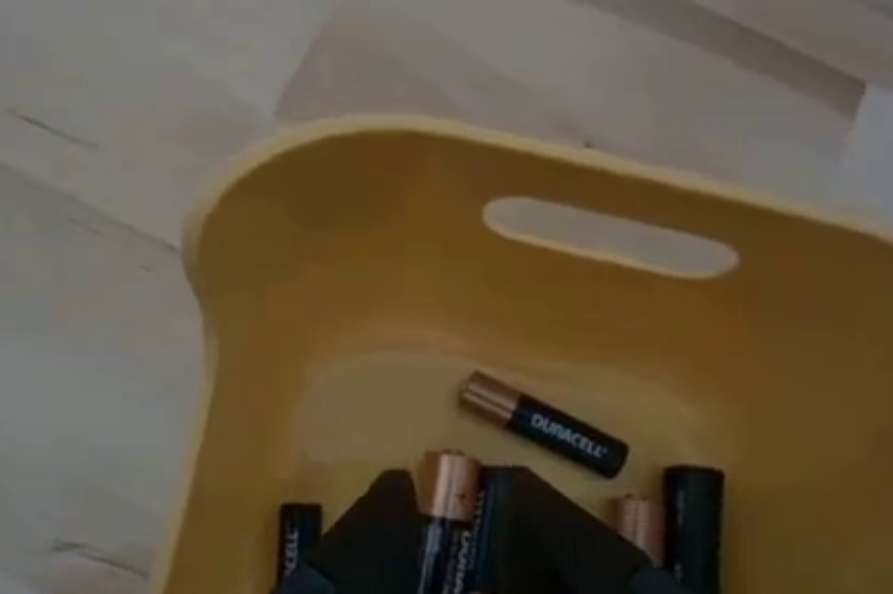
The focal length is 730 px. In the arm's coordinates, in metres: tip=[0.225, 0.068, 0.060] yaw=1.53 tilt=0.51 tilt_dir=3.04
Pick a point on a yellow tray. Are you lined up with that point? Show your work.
Yellow tray: pixel (324, 229)
Where the gripper would land: (407, 484)
Offset right in the image ≈ -0.020 m
Offset up in the image ≈ 0.050 m
Image right, in the arm's axes = (cos(yaw), sin(yaw)) = (cos(1.53), sin(1.53)) = (0.041, 0.999)
Image up, in the arm's axes = (-sin(yaw), cos(yaw)) = (-0.999, 0.041)
Move = offset right × image right + offset up × image up = -0.020 × (0.041, 0.999) + 0.050 × (-0.999, 0.041) = (-0.051, -0.018) m
Target = tip + move = (0.225, 0.068) + (-0.051, -0.018) = (0.174, 0.050) m
Distance to move = √((-0.051)² + (-0.018)²) = 0.054 m
Lined up (within 0.02 m)? 0.054 ≥ 0.02, so no
